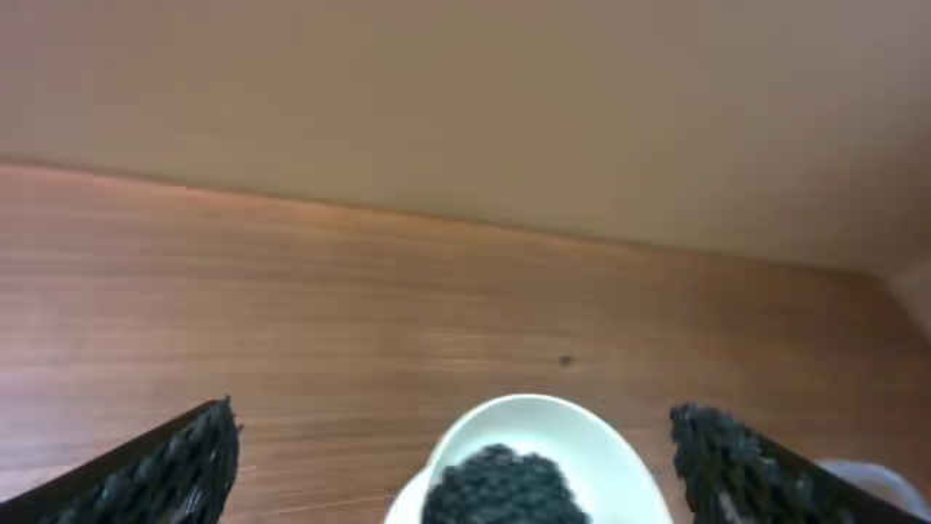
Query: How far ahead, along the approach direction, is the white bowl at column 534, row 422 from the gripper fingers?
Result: 168 mm
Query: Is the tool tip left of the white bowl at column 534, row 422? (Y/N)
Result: Y
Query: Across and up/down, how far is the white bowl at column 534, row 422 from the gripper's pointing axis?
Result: 45 mm to the right, 164 mm down
